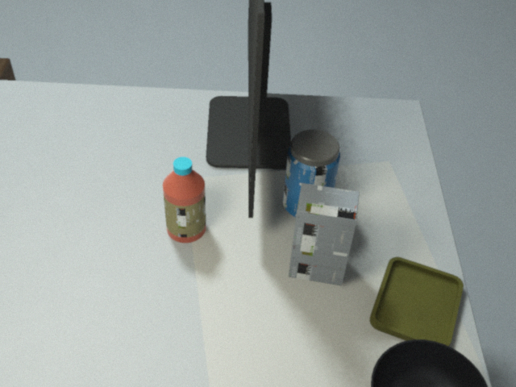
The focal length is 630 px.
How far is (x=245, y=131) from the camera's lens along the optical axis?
129.2 centimetres

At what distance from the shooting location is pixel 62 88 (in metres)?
1.383

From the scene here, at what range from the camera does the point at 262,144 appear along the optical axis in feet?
4.157

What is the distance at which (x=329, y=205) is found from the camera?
37.26 inches

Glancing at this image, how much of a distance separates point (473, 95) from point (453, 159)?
0.430 meters

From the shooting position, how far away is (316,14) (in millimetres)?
3014

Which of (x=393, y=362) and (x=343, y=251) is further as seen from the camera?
(x=343, y=251)

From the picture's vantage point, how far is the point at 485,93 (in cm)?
263.1

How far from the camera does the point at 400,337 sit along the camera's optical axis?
3.205ft

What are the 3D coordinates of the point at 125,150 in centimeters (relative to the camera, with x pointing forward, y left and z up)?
(125.3, 26.2, 8.5)

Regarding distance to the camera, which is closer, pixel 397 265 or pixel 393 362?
pixel 393 362

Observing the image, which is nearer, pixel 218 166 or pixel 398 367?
pixel 398 367

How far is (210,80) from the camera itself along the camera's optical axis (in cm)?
261.5

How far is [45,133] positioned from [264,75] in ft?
1.516

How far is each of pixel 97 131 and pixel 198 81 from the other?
136.0cm

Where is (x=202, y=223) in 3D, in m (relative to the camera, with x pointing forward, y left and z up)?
(1.085, 0.094, -0.052)

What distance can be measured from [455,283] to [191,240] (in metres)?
0.449
